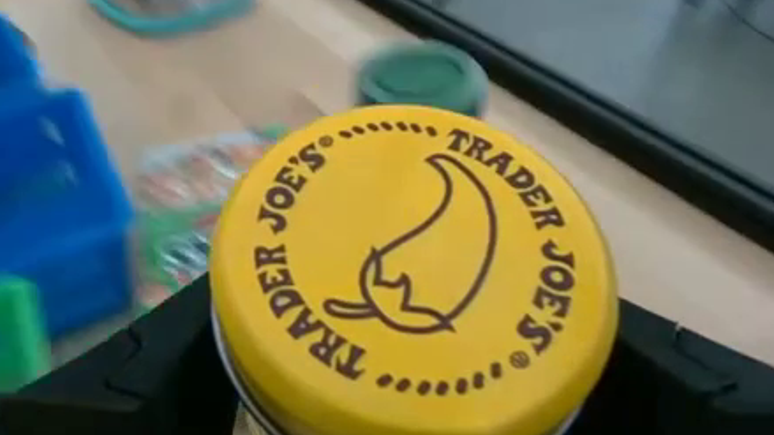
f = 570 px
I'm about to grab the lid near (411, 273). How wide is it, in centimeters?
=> 4.4 cm.
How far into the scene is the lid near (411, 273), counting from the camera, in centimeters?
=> 6.3 cm.
